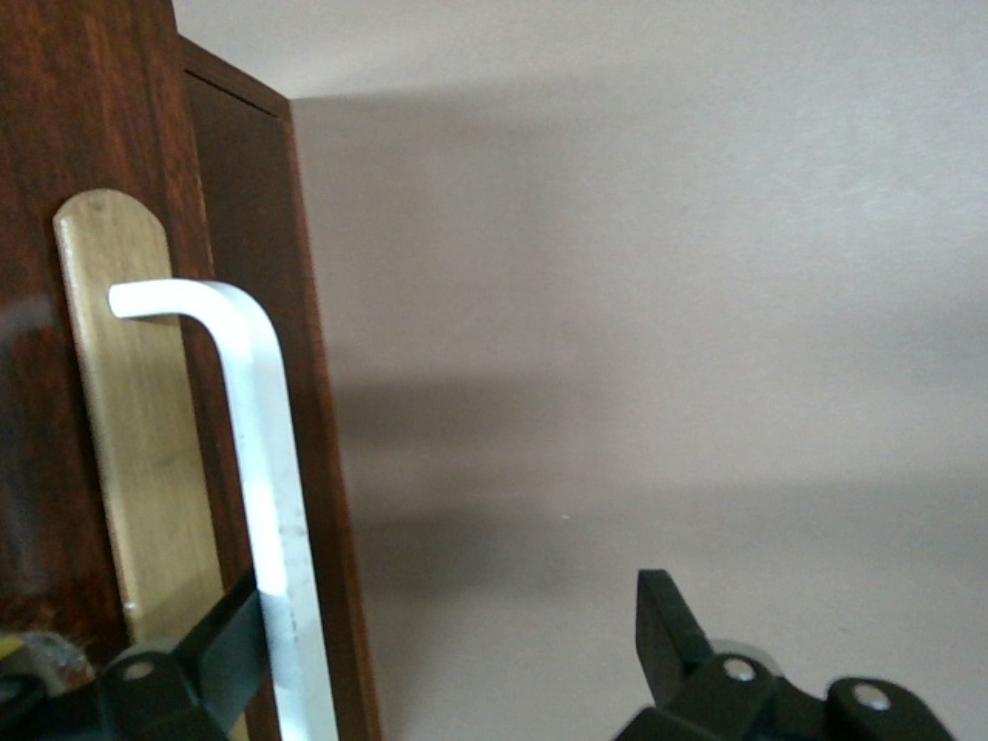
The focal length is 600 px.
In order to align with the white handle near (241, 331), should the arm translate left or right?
left

